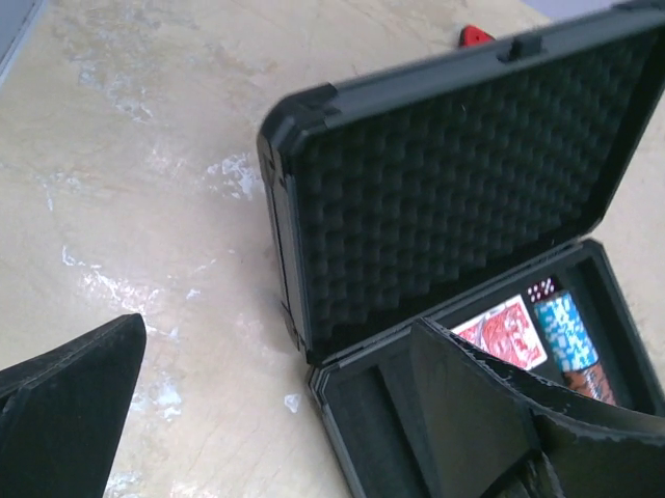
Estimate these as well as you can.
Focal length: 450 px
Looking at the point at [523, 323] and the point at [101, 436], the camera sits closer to the point at [101, 436].
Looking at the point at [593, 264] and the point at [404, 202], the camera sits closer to the point at [404, 202].
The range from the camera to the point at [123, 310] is 37.0 cm.
